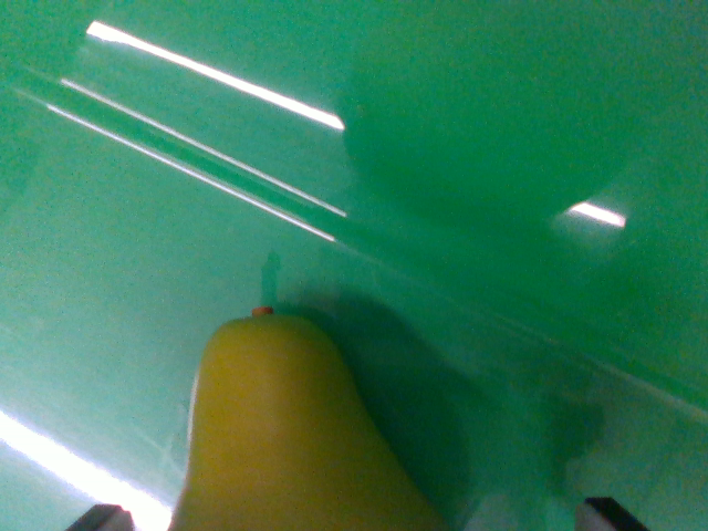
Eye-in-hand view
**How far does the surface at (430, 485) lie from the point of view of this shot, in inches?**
6.5 inches.

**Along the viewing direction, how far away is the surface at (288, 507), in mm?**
119 millimeters.

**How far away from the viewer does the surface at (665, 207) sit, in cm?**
16.4 centimeters.

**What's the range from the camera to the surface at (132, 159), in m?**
0.168 meters.

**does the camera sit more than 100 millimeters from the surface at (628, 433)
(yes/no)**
Yes.

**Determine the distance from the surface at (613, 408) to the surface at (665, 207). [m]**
0.050 meters.

